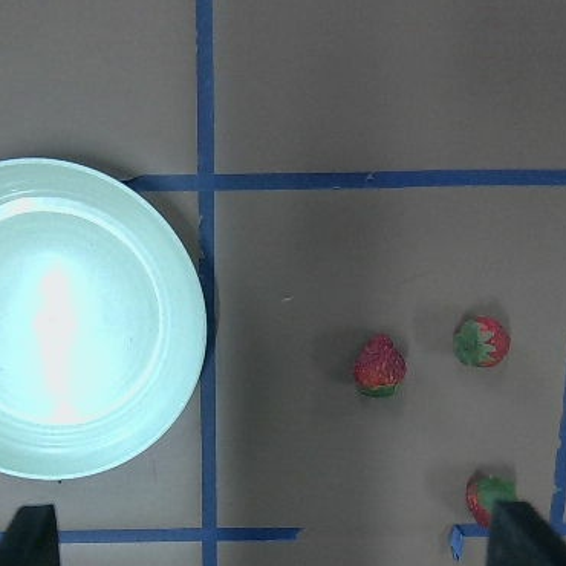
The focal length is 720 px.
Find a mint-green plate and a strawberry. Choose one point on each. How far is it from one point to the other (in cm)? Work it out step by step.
Mint-green plate: pixel (43, 303), depth ≈ 44.8 cm
Strawberry: pixel (380, 366), depth ≈ 43.7 cm
Gap in the image plane ≈ 21.2 cm
Depth gap = 44.8 − 43.7 = 1.1 cm
Distance = √(gap in the image plane² + depth gap²) = √(21.2² + 1.1²) = 21.2 cm
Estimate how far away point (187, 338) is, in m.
0.445
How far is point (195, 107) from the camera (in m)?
0.425
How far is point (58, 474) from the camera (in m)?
0.456
